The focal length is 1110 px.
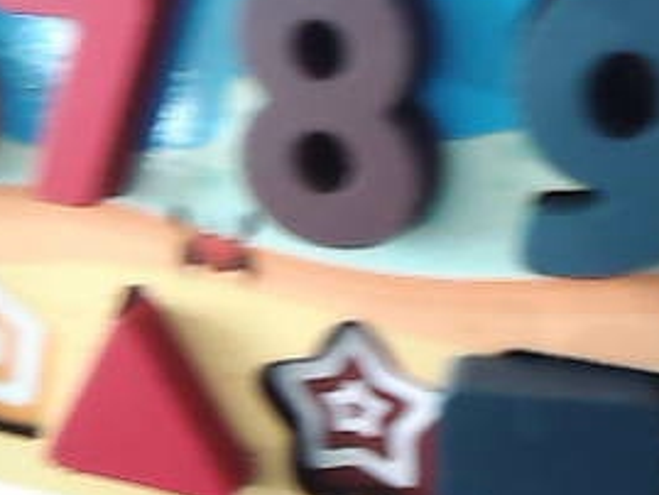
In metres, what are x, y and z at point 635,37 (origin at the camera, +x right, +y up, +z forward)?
(0.039, 0.027, 0.143)

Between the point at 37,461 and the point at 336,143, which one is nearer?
the point at 336,143

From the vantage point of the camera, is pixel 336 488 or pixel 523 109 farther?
pixel 336 488

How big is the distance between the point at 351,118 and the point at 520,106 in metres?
0.026

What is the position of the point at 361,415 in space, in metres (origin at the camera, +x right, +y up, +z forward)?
(0.006, -0.030, 0.197)

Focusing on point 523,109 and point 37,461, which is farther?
point 37,461

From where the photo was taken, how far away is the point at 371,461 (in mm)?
198

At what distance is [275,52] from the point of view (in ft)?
0.544

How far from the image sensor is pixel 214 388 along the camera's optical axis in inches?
7.98

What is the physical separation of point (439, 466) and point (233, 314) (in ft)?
0.154

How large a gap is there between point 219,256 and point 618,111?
74mm

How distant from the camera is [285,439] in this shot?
202mm

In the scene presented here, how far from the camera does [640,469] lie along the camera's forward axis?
0.161 meters

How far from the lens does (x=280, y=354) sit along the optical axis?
19.5cm

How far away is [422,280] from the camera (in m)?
0.178

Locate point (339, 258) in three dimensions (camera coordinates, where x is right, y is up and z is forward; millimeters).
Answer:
(2, -2, 183)

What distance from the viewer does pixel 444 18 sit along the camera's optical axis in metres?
0.162

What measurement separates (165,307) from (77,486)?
51mm

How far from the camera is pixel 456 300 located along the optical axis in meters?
0.176

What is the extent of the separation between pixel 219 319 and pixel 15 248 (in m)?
0.043

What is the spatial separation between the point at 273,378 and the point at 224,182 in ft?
0.122
